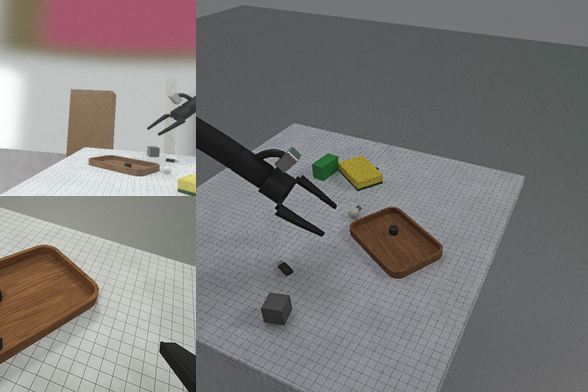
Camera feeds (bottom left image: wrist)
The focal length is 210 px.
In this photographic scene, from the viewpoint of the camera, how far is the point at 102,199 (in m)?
2.30

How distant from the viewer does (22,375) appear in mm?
197

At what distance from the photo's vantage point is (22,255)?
294 millimetres

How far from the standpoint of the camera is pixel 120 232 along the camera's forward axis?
1.88m

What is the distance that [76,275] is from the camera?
294mm

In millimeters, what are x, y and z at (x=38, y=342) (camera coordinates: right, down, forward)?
(-65, 53, 224)

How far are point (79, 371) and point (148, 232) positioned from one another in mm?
1925

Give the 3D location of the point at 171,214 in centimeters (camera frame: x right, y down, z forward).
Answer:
(78.4, -85.6, 231.4)

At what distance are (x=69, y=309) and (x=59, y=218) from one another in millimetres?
1797

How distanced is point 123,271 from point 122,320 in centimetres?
9.6

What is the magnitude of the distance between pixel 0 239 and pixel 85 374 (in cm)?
25.6

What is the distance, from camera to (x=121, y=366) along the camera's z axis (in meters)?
0.23

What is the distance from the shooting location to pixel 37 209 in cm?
191.7

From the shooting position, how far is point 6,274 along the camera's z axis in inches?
10.92

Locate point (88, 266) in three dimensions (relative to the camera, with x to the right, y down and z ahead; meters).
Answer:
(-0.016, -0.043, 0.325)

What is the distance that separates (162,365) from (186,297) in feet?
0.41

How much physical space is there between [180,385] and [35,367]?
0.492ft

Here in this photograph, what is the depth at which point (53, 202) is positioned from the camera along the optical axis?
205.6 cm
